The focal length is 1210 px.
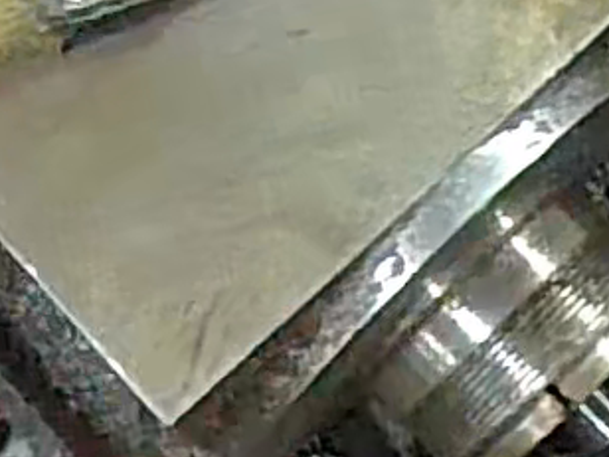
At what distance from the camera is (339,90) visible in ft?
0.797

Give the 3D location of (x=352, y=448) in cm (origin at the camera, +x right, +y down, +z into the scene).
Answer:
(1.6, 7.1, 39.2)

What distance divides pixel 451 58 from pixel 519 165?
0.083 ft

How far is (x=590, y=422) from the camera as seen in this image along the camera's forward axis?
0.970 feet

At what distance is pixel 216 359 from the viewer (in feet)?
0.761

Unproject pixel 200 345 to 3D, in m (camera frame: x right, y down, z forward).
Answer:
(-0.020, 0.022, 0.232)

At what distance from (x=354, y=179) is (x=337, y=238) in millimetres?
13

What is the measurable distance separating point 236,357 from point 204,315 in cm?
1.0

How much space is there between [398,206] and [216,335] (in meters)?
0.043

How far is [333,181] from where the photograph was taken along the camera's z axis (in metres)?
0.240

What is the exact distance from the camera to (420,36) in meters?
0.243

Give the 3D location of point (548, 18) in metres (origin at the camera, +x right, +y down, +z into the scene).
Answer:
(0.050, -0.043, 0.246)

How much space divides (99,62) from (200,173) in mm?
30

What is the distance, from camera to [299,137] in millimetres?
242

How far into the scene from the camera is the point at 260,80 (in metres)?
0.244

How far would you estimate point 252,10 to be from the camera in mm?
245

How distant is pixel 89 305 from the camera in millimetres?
234
